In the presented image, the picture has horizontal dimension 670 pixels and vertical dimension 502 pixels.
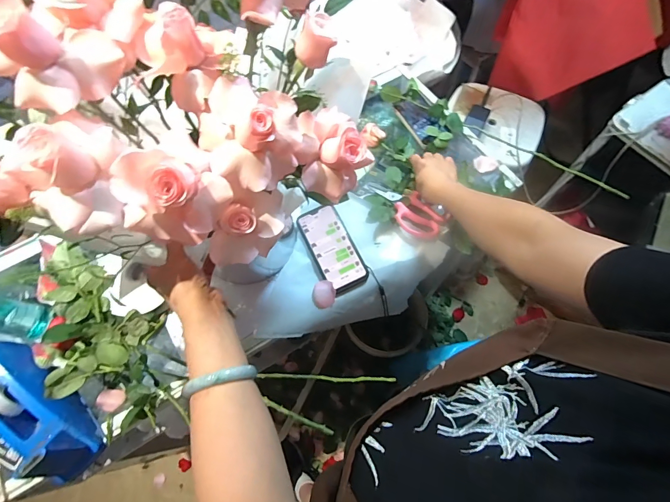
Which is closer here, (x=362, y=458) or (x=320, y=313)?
(x=362, y=458)

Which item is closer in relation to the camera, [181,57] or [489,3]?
[181,57]

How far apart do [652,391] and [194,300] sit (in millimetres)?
352

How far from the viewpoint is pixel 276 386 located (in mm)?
1239

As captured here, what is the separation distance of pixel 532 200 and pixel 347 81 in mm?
782

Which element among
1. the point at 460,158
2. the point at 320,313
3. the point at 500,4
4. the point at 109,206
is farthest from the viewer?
the point at 500,4

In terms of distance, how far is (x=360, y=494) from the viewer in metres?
0.232

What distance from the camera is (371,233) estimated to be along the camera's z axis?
65.4 cm

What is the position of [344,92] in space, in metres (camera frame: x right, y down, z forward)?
(0.012, -0.191, 0.437)

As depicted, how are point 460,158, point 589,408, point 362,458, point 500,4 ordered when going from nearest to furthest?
point 589,408
point 362,458
point 460,158
point 500,4

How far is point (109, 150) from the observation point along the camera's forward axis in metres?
0.282

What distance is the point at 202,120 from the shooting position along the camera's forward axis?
0.322 meters

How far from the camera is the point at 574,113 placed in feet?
5.560

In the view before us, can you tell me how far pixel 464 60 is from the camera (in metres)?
1.406

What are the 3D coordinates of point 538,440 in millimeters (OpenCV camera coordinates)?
(122, 113, 217)

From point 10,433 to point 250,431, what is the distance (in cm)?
39.5

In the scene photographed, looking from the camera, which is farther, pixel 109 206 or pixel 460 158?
pixel 460 158

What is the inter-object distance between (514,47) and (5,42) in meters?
1.142

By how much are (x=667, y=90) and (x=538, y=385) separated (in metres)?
1.028

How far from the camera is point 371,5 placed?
1131 mm

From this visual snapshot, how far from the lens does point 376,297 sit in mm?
638

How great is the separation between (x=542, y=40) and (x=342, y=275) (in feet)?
2.883

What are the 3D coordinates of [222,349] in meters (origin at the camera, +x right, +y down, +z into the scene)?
(-0.108, 0.095, 0.351)
